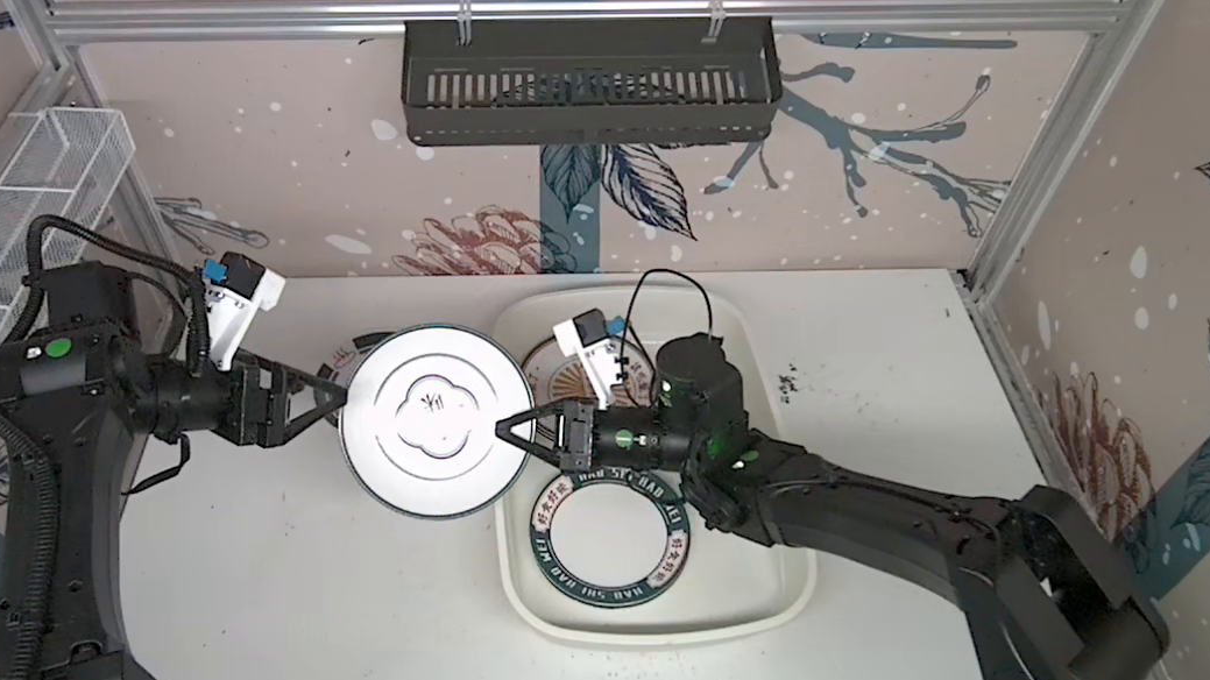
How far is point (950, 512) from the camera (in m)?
0.543
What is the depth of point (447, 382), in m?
0.799
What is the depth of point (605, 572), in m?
0.925
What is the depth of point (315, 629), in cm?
90.9
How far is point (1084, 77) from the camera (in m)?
0.998
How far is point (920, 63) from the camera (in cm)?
102.4
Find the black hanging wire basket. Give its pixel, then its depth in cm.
(464, 87), 95.5 cm
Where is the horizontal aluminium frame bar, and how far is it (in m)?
(73, 18), 0.941 m
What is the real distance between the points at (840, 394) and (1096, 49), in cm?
49.0
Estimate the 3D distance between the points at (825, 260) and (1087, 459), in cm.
42.6
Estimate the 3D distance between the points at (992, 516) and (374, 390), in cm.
50.7
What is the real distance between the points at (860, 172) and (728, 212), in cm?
18.0
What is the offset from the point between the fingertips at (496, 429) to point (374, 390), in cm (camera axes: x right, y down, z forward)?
-11.2, -3.7, -1.9
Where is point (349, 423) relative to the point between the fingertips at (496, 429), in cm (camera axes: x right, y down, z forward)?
-13.1, -0.8, -3.5
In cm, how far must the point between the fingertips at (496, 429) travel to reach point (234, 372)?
24.9
